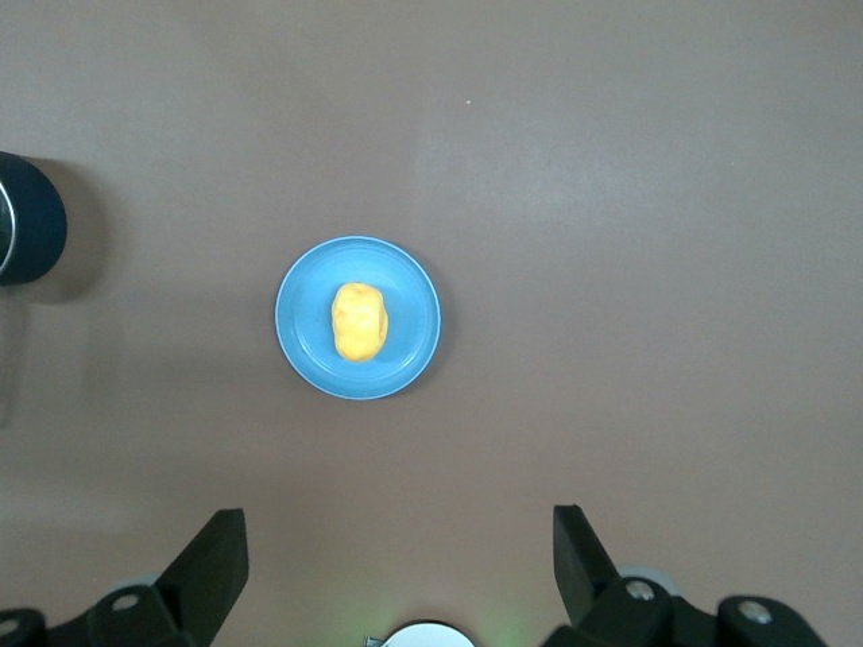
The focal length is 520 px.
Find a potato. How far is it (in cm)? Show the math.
Location: (360, 322)
Endpoints: (360, 282), (360, 361)
Span in the image = 361 − 282 = 79 px
Physical span ≈ 9.2 cm
Distance from the camera = focal length × physical span / span in the image = 520 × 9.2 / 79 = 60.6 cm
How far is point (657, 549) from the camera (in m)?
0.689
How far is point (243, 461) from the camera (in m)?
0.685
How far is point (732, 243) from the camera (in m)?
0.616
